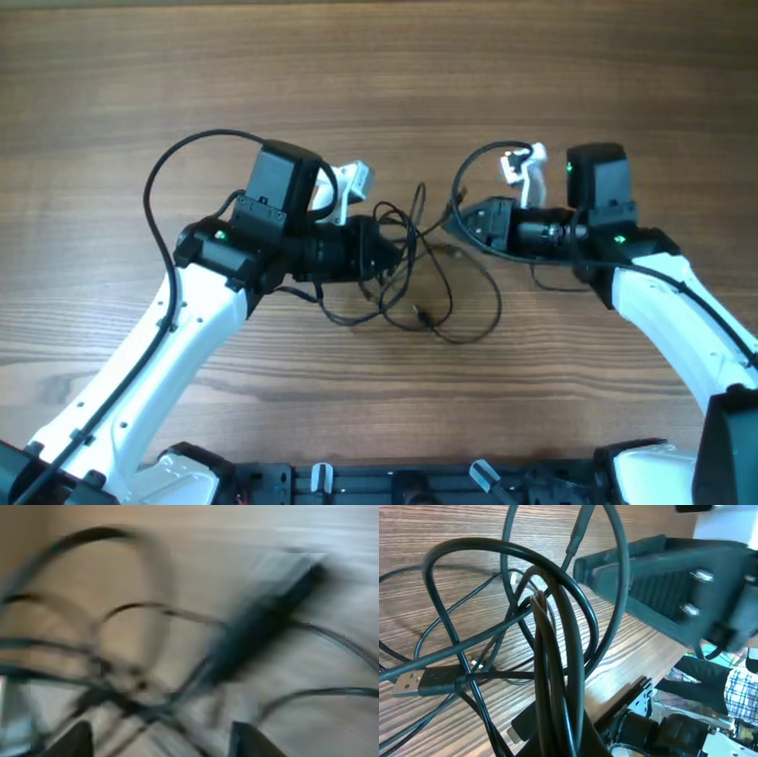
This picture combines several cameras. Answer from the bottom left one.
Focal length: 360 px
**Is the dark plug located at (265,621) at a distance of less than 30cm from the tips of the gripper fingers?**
yes

